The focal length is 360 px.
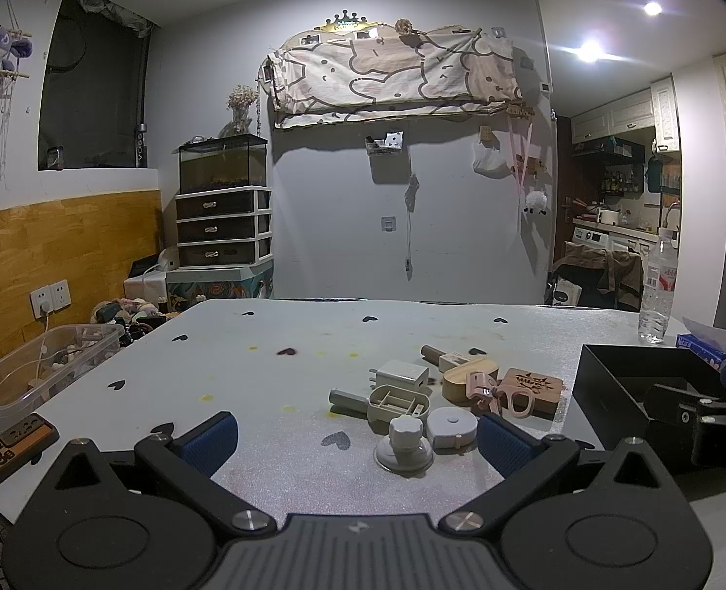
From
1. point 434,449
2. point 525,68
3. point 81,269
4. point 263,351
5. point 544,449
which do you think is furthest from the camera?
point 525,68

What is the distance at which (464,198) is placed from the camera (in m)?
1.32

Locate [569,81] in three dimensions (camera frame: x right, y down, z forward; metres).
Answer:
(1.504, -1.618, 2.013)

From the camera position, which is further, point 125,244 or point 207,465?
point 125,244

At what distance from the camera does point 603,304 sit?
1.23m

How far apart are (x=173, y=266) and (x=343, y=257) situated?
0.70 metres

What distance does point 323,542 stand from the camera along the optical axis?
0.05 meters

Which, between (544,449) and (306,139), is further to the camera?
(306,139)

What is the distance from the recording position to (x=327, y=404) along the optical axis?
39.8cm

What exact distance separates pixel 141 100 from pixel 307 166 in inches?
36.70

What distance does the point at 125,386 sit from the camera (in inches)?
16.51

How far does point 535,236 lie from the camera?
1319mm

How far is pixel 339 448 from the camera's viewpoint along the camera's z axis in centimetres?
32.2

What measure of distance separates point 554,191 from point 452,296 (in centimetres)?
61.5

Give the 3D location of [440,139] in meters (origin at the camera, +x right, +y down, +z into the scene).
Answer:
(0.294, -0.598, 1.271)

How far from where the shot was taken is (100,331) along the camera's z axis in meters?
0.68

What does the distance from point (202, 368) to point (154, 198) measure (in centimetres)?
127.0
